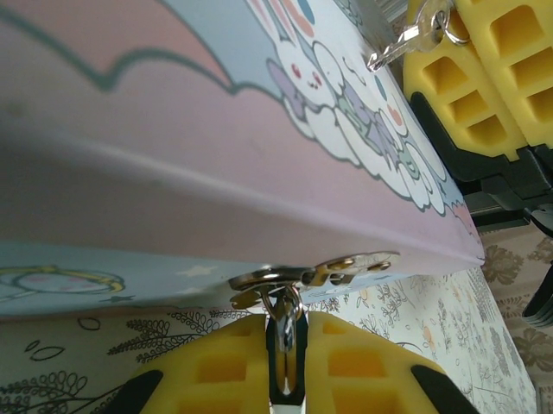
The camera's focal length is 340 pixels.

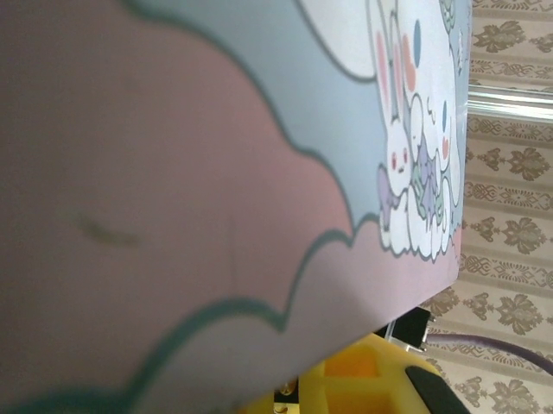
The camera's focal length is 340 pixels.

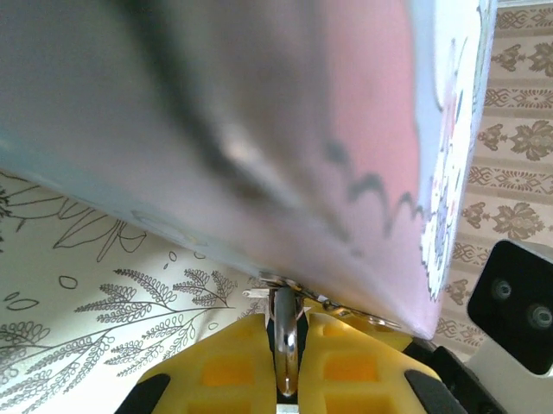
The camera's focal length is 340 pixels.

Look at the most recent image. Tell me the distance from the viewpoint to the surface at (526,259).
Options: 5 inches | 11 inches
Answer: 5 inches
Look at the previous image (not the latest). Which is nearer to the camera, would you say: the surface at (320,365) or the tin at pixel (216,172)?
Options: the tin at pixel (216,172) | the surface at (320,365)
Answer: the tin at pixel (216,172)
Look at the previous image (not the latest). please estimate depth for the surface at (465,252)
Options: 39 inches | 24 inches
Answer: 24 inches
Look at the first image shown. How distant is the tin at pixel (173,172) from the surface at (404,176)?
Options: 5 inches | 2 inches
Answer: 2 inches
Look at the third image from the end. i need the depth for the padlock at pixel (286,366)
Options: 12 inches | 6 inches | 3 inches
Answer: 3 inches
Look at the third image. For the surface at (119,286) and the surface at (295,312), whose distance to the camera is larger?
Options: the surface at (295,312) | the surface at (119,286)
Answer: the surface at (119,286)
